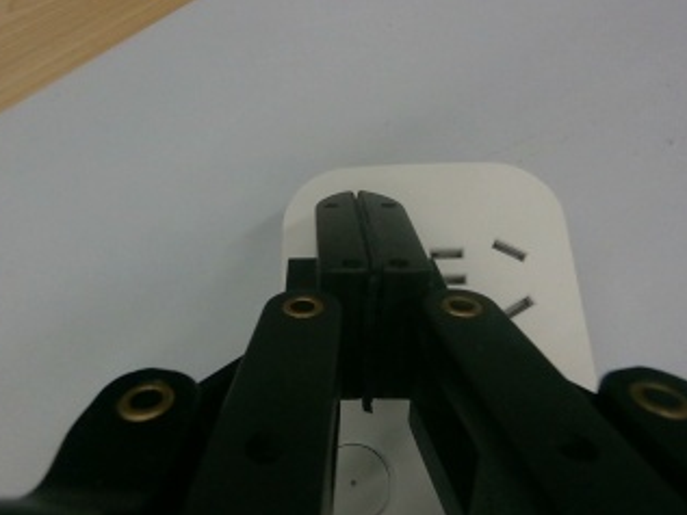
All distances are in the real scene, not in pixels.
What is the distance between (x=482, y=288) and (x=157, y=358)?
3.68 inches

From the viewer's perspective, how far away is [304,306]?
0.257 ft

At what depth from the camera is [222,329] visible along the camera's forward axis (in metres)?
0.139

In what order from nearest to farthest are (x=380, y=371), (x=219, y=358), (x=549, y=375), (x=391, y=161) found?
(x=549, y=375), (x=380, y=371), (x=219, y=358), (x=391, y=161)

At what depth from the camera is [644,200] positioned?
152mm

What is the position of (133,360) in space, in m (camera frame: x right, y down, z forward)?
(-0.062, 0.030, 0.136)

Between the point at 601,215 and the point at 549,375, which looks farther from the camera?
the point at 601,215

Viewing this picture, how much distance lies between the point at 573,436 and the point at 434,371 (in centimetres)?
2.4

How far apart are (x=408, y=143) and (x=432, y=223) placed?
0.056 metres

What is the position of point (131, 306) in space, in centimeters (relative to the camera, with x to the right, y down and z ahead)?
(-6.6, 1.5, 14.2)

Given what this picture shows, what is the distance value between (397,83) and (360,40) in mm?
25

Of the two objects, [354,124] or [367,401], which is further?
[354,124]

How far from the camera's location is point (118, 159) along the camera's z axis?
16.3 centimetres

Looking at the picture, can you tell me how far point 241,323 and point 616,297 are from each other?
0.110 meters

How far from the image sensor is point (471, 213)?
0.117m

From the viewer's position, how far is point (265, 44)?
182 mm

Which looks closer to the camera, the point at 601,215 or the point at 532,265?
the point at 532,265

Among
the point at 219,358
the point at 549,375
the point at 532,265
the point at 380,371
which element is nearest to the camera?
the point at 549,375

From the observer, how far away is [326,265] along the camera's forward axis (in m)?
0.084

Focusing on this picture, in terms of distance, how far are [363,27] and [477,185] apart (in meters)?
0.099

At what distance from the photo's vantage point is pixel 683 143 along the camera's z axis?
159 millimetres

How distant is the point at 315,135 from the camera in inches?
6.49

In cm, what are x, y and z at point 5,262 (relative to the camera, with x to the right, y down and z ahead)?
(-11.2, 0.2, 14.9)
